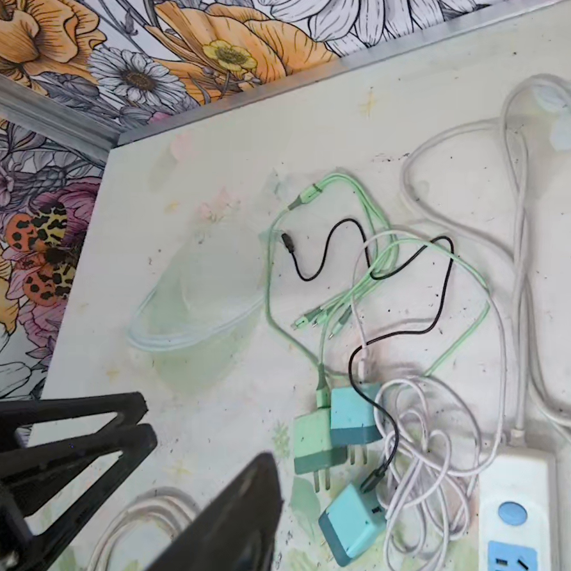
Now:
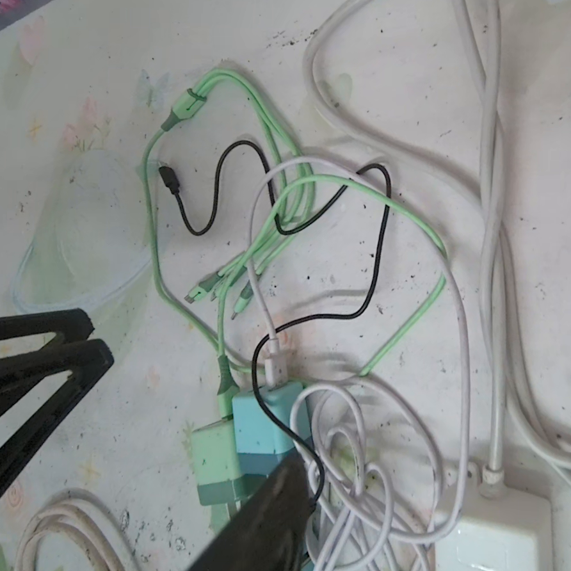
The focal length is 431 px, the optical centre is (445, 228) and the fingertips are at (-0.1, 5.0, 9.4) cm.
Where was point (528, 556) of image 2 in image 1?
[542, 486]
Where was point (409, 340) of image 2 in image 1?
[460, 351]
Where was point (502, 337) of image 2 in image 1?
[526, 346]
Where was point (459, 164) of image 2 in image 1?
[499, 238]
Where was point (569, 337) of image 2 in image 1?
[567, 345]
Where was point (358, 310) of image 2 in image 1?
[429, 328]
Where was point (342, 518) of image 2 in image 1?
[412, 466]
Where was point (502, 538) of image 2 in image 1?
[525, 465]
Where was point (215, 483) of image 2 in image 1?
[310, 454]
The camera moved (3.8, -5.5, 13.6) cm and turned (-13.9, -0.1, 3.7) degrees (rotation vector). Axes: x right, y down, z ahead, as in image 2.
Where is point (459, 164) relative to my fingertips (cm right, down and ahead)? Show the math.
Same point in image 1: (499, 238)
Lens distortion: small
With the camera's turn undone = (499, 238) rotated by (13.9, 0.1, -3.7) degrees = (498, 128)
Parallax in x = 498 − 459 = 39 px
Pixels from centre = 498 − 445 = 53 px
Depth = (focal length × move right − pixels from centre × move ahead) ÷ parallax = (431 × 3.8 − 53 × 13.6) ÷ 39 = (1637.8 − 720.8) ÷ 39 = 917 ÷ 39 = 23.5 cm
Right of the camera ≈ 0.7 cm
Down from the camera ≈ -3.3 cm
Offset = (right, down, depth) − fingertips = (0.7, -3.3, 23.5) − (-0.1, 5.0, 9.4) = (0.8, -8.3, 14.1) cm
Between the fingers? no
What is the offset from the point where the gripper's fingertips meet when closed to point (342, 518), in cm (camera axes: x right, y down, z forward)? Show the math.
Same point in image 1: (412, 466)
Lens distortion: small
With the camera's turn undone = (412, 466) rotated by (13.9, 0.1, -3.7) degrees = (427, 345)
Parallax in y = 345 − 518 = -173 px
Pixels from centre = 345 − 228 = 117 px
Depth = (focal length × move down − pixels from centre × move ahead) ÷ parallax = (431 × (-5.5) − 117 × 13.6) ÷ (-173) = (-2370.5 − 1591.2) ÷ (-173) = -3961.7 ÷ (-173) = 22.9 cm
Right of the camera ≈ -5.5 cm
Down from the camera ≈ 14.4 cm
Offset = (right, down, depth) − fingertips = (-5.5, 14.4, 22.9) − (-0.1, 5.0, 9.4) = (-5.4, 9.4, 13.5) cm
Between the fingers? no
